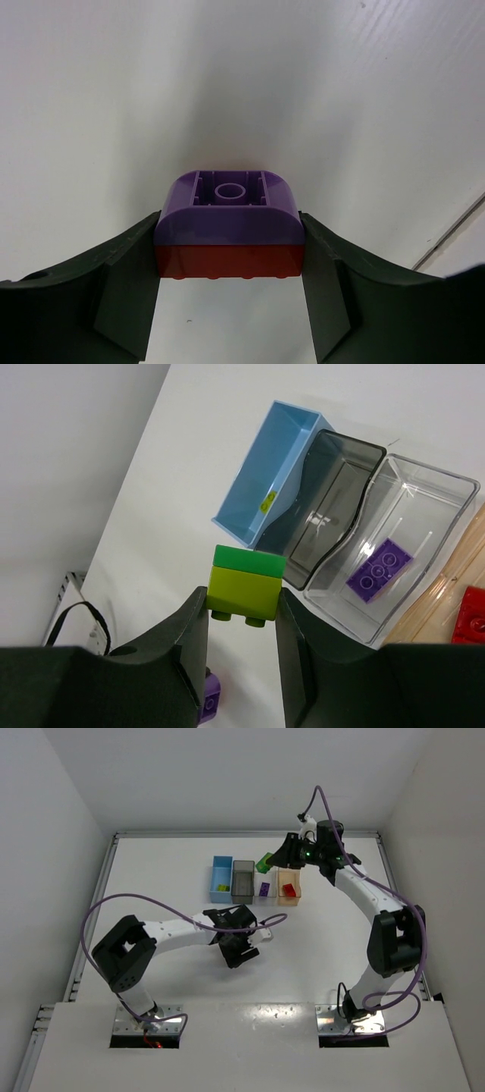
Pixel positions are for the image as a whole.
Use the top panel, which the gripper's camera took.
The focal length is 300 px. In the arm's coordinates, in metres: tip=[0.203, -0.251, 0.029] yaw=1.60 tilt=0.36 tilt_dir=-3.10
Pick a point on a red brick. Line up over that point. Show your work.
Red brick: pixel (229, 262)
Going straight down, the gripper lands at: (231, 219)
Error right in the picture ≈ 0.000 m
Error up in the picture ≈ -0.001 m
Picture right, in the arm's axes = (cos(yaw), sin(yaw)) = (cos(1.60), sin(1.60)) = (-0.029, 1.000)
Picture up, in the arm's axes = (-sin(yaw), cos(yaw)) = (-1.000, -0.029)
Move = error right × picture right + error up × picture up = 0.000 × (-0.029, 1.000) + (-0.001) × (-1.000, -0.029) = (0.001, 0.000) m
Target = tip + move = (0.203, -0.251) + (0.001, 0.000) = (0.204, -0.251) m
Distance to move = √(0.001² + 0.000²) = 0.001 m
Lined up to begin with (within 0.02 m)? 0.001 < 0.02, so yes
